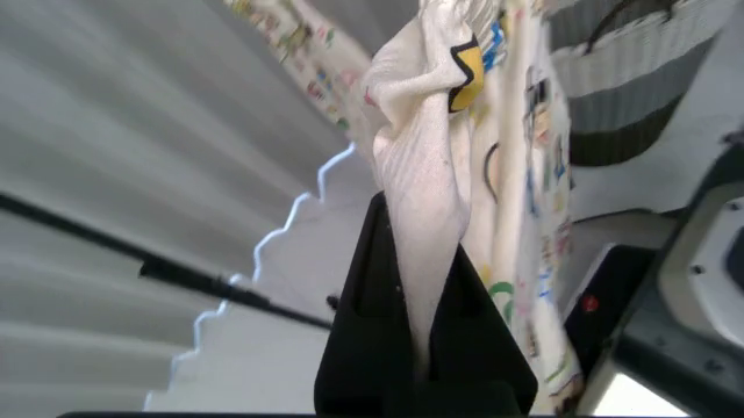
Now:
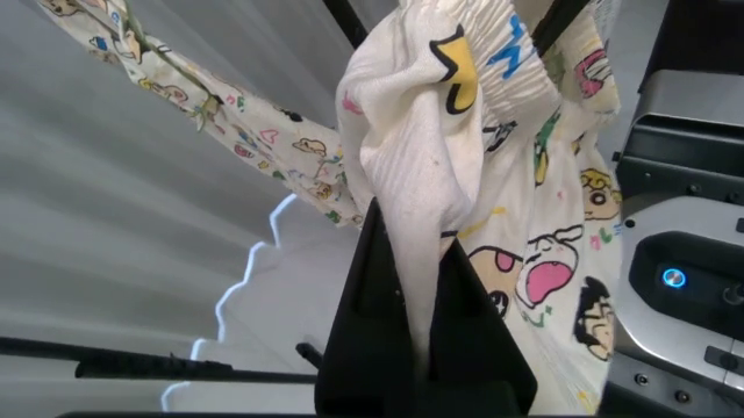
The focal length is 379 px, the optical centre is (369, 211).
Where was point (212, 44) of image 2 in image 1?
out of view
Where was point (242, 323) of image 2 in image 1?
[277, 267]
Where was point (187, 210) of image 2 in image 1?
[244, 150]
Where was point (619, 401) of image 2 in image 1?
[683, 381]
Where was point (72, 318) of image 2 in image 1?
[129, 232]
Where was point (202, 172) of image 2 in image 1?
[263, 115]
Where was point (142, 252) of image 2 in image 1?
[197, 183]
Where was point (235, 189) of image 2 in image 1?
[290, 138]
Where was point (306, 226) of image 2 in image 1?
[352, 186]
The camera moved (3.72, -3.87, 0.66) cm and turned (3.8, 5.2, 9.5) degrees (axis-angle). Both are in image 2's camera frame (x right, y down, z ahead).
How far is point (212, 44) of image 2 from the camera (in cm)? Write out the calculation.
Match in image 1: out of view, so can't triangulate
Depth ≈ 112.9 cm
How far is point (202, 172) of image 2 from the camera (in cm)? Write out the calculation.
Match in image 1: (263, 115)
Lens distortion: small
Corrected for the turn = (263, 115) rotated by (-3.8, -5.2, -9.5) degrees = (214, 161)
Shift in x = 214 - 202 = 12 px
Pixels from centre = 214 - 369 = -155 px
Depth = (focal length · move right - pixels from centre · move ahead) / shift = (379 · 3.72 - (-155) · 0.66) / 12 = (1409.88 - (-102.3)) / 12 = 1512.18 / 12 = 126.0 cm
